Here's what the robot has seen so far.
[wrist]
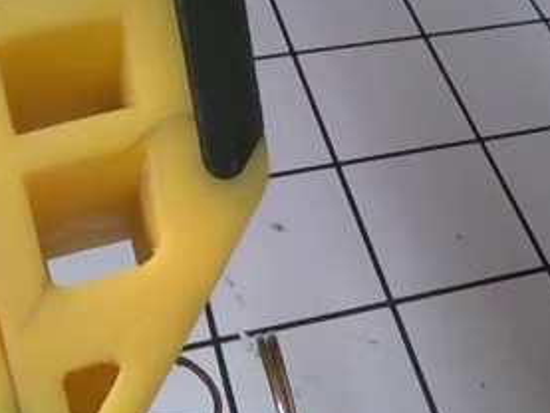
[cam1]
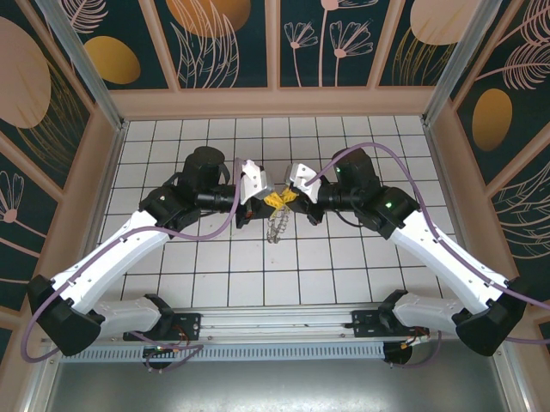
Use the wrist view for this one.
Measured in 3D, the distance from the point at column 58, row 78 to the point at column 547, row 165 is 18.8 inches.
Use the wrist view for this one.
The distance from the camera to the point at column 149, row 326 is 2.8 inches.
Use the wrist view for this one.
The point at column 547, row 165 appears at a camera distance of 19.9 inches.
